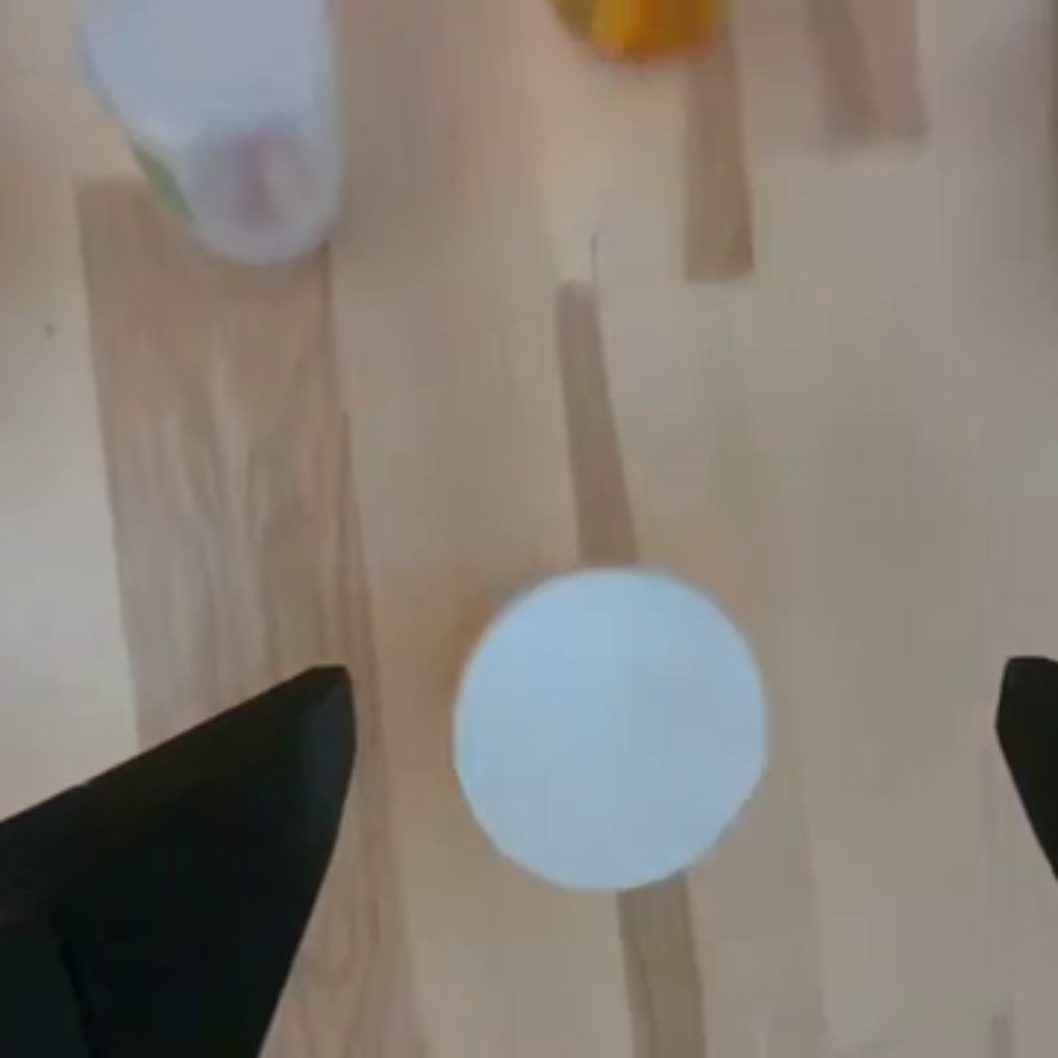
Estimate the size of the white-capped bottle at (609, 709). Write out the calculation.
True span: about 4.5 cm
Endpoints: (609, 568), (609, 891)
Span in pixels = 891 - 568 = 323 px
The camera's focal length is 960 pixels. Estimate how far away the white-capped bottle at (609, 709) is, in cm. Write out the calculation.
Distance = focal length * true span / span in pixels = 960 * 4.5 / 323 = 13.4 cm
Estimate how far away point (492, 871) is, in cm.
20.0
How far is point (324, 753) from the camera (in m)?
0.097
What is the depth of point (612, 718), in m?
0.133
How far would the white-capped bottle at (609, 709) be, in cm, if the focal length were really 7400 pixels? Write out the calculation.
Distance = focal length * true span / span in pixels = 7400 * 4.5 / 323 = 103.1 cm
